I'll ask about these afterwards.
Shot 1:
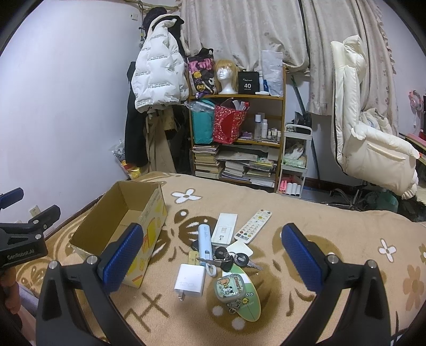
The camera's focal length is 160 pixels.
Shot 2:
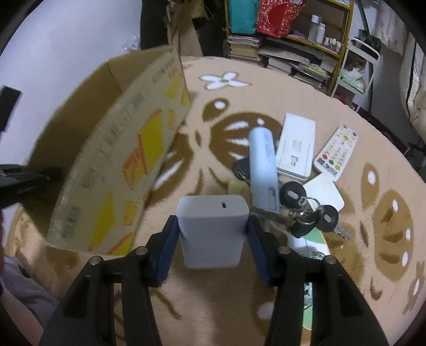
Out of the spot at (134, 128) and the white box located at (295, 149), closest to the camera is the spot at (134, 128).
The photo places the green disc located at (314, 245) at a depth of 146mm.
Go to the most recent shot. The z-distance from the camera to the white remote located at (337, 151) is 189mm.
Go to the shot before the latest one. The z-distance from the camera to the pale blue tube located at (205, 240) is 359mm.
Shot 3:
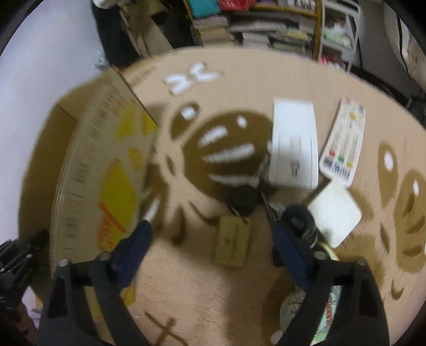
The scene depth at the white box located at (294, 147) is 147mm.
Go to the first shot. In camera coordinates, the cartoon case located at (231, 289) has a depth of 246mm.
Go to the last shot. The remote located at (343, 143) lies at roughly 135mm from the camera.
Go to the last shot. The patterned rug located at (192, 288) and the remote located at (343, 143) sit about 220mm from each other.
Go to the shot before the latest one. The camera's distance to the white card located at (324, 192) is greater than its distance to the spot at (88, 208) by 61mm.
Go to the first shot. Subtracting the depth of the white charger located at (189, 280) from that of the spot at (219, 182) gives 382mm.
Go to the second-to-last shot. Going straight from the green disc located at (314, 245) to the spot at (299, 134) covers 149mm.
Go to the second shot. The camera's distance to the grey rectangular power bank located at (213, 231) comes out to 108mm.
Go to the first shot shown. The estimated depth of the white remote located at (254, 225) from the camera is 409mm.
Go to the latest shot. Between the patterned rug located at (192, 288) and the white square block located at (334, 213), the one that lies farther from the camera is the patterned rug.
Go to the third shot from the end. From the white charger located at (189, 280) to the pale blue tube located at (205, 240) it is 106mm.
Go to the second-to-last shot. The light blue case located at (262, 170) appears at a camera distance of 172mm.
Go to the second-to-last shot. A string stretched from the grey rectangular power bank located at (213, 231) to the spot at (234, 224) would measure 15mm.
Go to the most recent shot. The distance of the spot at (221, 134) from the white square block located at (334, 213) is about 143mm.
